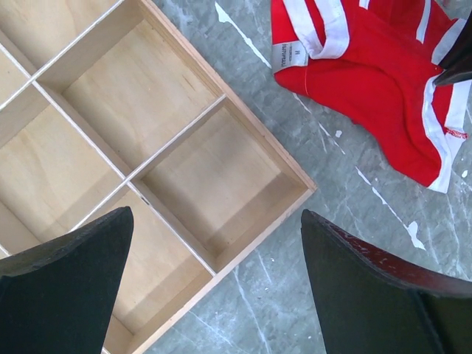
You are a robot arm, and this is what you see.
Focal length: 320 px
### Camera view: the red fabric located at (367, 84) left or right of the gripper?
right

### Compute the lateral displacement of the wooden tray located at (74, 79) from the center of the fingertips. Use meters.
left: 0.139 m

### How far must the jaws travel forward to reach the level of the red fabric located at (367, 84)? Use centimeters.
16.0 cm

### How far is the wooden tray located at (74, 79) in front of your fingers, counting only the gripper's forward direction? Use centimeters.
17.5 cm

